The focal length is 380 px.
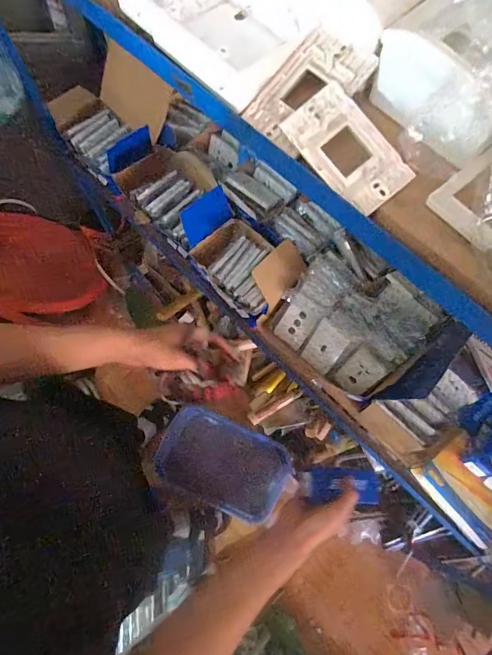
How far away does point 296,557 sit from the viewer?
471 mm

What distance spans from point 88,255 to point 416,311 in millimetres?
1180

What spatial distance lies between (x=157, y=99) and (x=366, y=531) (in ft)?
4.614

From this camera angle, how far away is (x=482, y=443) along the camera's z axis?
708mm

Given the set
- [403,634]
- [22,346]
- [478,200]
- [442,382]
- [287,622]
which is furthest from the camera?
[403,634]

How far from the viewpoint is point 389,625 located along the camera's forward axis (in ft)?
3.887

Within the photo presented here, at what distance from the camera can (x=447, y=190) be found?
351mm

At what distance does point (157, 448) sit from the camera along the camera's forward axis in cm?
140.3

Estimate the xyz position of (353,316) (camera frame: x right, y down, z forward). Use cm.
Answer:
(21.8, -1.6, 76.6)

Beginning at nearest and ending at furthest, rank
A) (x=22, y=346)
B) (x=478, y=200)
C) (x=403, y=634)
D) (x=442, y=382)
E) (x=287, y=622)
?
(x=478, y=200) → (x=22, y=346) → (x=442, y=382) → (x=287, y=622) → (x=403, y=634)

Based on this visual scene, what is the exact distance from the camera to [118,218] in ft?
4.215

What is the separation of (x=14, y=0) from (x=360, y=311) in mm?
1126

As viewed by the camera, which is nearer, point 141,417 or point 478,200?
point 478,200

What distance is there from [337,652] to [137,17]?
67.04 inches

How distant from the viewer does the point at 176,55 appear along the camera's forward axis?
0.411 metres

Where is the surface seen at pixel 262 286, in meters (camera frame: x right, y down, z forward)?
(0.035, -0.079, 0.807)

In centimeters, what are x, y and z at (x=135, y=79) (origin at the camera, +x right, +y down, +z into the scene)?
(-27.5, -60.9, 99.6)

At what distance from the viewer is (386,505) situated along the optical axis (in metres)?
1.132

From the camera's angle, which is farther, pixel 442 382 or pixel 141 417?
pixel 141 417

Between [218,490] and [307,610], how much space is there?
1.746 ft

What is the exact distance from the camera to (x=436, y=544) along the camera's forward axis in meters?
1.104

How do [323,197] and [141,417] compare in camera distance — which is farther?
[141,417]

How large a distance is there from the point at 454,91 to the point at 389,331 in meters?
0.470
